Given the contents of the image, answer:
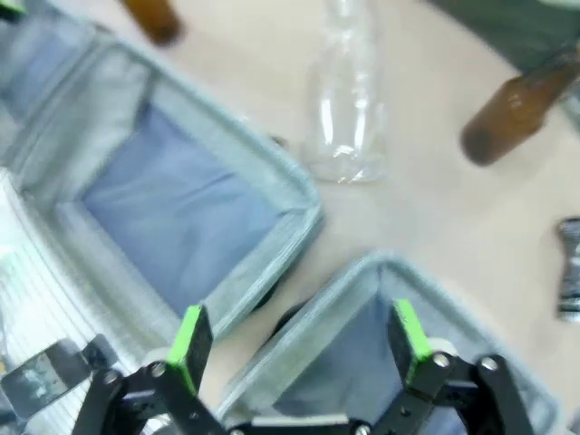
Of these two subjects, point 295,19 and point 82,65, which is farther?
point 295,19

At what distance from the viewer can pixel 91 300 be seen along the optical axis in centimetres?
27.3

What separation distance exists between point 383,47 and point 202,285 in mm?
358

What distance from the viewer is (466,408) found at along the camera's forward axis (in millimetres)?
97

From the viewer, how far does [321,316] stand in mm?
319

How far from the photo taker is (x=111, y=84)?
12.55 inches

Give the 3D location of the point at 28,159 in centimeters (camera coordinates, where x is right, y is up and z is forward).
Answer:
(-32.1, 7.9, 30.5)

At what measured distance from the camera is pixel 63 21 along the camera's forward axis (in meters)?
0.32

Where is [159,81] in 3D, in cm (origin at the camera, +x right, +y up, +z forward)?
(-15.2, 16.7, 33.8)

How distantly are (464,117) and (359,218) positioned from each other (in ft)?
0.60

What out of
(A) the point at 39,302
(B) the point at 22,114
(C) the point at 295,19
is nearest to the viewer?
(B) the point at 22,114

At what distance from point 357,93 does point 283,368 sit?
314mm

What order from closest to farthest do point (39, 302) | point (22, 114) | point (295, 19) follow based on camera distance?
point (22, 114) → point (295, 19) → point (39, 302)

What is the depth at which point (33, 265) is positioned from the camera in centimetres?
51.8

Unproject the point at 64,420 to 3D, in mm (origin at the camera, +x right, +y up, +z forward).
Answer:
(-468, -406, 476)

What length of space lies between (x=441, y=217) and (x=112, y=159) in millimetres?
400

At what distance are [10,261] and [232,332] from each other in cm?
57.5

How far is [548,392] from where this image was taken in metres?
0.28

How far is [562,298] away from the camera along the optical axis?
0.979 feet

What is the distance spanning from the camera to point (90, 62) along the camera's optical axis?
1.009ft

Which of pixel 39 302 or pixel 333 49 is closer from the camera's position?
pixel 333 49

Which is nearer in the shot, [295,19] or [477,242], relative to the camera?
[477,242]

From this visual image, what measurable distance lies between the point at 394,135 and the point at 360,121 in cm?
4.2
